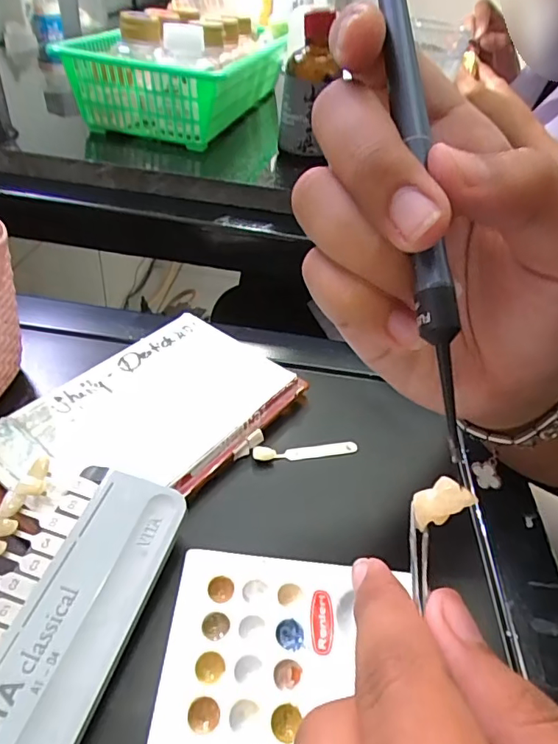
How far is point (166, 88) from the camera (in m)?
0.426
